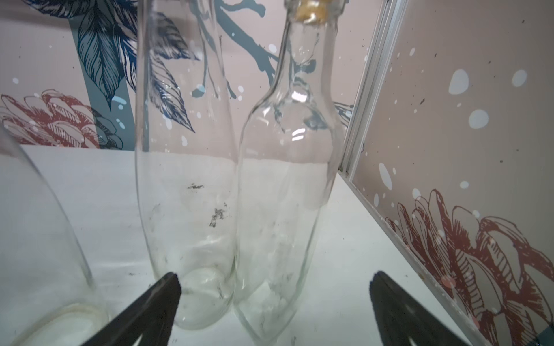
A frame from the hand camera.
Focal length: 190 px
Operator: The gripper needs to line up with the tall corked bottle located at (287, 119); what side-to-side move does that take, in cm? Format: JSON Count right as positive.
Robot: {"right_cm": 0.6}
Operator: How far is the tall corked bottle located at (287, 119) in front of your fingers, counting only the direction they point, in cm? Format: JSON
Robot: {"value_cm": 4.2}
